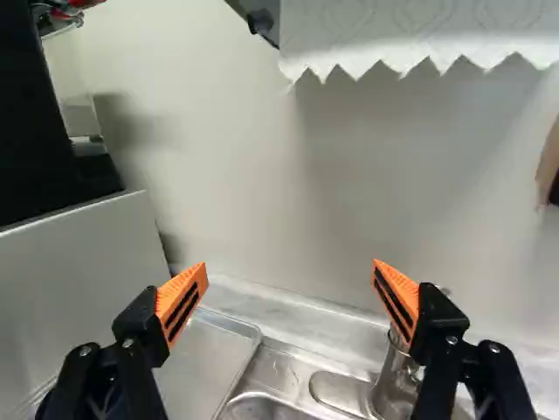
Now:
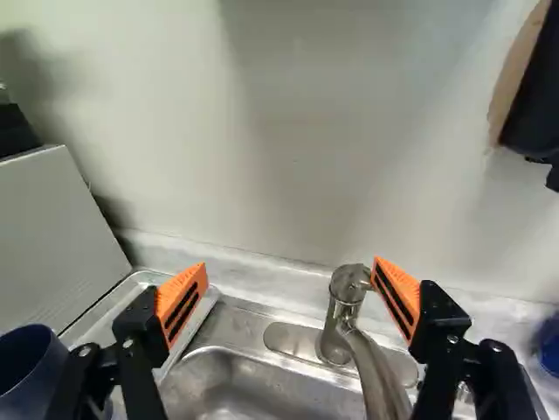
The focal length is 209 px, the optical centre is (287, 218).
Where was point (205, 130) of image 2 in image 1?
[268, 182]
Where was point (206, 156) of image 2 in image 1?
[265, 202]
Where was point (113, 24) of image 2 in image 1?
[202, 98]
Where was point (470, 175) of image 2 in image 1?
[523, 229]
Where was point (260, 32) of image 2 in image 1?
[327, 108]
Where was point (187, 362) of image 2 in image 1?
[231, 408]
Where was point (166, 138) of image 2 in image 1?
[231, 187]
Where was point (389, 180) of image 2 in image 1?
[442, 231]
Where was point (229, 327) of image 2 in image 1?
[273, 373]
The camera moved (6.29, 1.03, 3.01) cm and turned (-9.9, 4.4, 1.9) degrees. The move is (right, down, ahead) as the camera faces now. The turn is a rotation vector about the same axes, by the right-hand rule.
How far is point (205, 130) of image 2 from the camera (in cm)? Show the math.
Match in image 1: (268, 182)
Lens distortion: small
Without the rotation = (268, 182) rotated by (9.9, -4.4, -1.9) degrees = (248, 144)
Parallax in x = 248 - 205 = 43 px
Pixels from centre = 248 - 287 = -39 px
Depth = (focal length * move right - pixels from centre * move ahead) / parallax = (209 * 6.29 - (-39) * 3.01) / 43 = (1314.61 - (-117.39)) / 43 = 1432 / 43 = 33.3 cm
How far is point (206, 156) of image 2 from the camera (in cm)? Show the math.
Match in image 1: (265, 202)
Lens distortion: small
Without the rotation = (265, 202) rotated by (9.9, -4.4, -1.9) degrees = (247, 165)
Parallax in x = 247 - 206 = 41 px
Pixels from centre = 247 - 287 = -40 px
Depth = (focal length * move right - pixels from centre * move ahead) / parallax = (209 * 6.29 - (-40) * 3.01) / 41 = (1314.61 - (-120.4)) / 41 = 1435.01 / 41 = 35.0 cm
